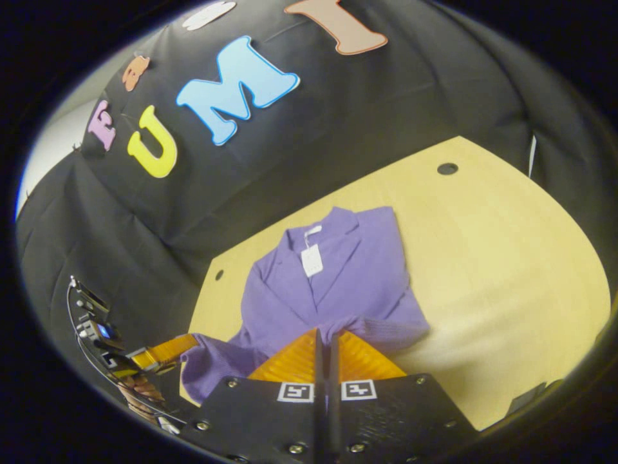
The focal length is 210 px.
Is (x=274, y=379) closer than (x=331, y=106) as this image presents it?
Yes

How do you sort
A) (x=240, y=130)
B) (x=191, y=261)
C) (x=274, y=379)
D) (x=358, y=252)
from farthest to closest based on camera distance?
(x=191, y=261) > (x=240, y=130) > (x=358, y=252) > (x=274, y=379)

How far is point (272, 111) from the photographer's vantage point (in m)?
0.455

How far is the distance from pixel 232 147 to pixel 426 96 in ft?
1.924

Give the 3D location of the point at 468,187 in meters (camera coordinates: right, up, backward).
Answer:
(0.335, 0.113, -0.333)

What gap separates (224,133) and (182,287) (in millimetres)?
970

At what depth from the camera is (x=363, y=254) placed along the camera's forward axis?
15.03 inches

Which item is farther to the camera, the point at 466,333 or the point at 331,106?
the point at 331,106

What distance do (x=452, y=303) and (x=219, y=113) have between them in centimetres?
71.9

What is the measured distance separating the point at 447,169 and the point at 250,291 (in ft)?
1.983

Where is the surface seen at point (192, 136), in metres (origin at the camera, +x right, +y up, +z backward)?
(-0.375, 0.344, -0.512)

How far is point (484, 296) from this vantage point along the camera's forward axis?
0.195m

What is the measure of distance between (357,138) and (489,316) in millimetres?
549

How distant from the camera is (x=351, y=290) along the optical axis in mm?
336

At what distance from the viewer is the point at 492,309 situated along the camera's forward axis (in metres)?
0.175

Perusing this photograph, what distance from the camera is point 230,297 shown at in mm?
556

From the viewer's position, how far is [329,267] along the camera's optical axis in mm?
414

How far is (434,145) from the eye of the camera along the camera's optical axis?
19.41 inches

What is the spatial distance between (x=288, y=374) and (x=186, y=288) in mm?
1209

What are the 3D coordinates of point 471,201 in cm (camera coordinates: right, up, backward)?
(31.6, 7.2, -30.8)

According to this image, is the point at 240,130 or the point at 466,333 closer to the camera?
the point at 466,333

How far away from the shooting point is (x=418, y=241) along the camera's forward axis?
334 mm

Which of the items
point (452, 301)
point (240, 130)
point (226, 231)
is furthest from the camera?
point (226, 231)
